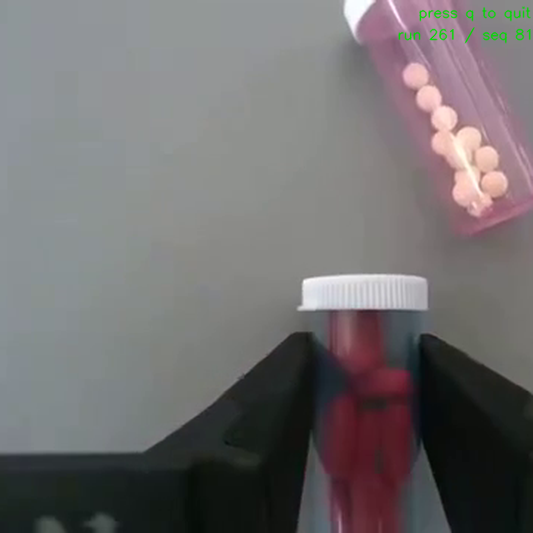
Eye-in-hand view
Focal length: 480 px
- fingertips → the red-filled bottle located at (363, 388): 19 millimetres
